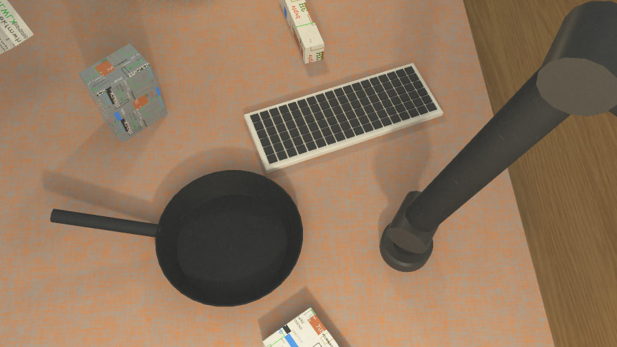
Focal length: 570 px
Prompt: Distance of the spot at column 93, row 56 from camera < 50 centimetres? Yes or no?
Response: No

Prompt: what is distance of the box at column 124, row 92 to the camera
Report lengths in cm.
Response: 96.8 centimetres

Prompt: Work out how far the pan at column 218, row 237 is from the camera's viewpoint. Report lengths in cm.
Response: 96.6 centimetres

Prompt: What's the camera depth reading for the keyboard at column 341, row 116 (cm)?
Response: 107.3 centimetres

Prompt: What's the depth to the spot at column 332, row 147 (cm)?
Response: 104.3 centimetres

Prompt: How far does the camera sit from the spot at column 337, row 229 (cm)?
Response: 98.0 centimetres

